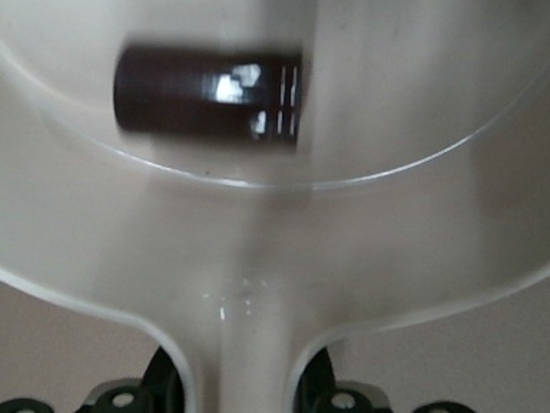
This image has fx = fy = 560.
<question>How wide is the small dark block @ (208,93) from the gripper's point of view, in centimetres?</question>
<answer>about 3 centimetres</answer>
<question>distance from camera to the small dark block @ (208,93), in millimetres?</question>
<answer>about 181 millimetres</answer>
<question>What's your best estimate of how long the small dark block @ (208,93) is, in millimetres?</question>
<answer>about 61 millimetres</answer>
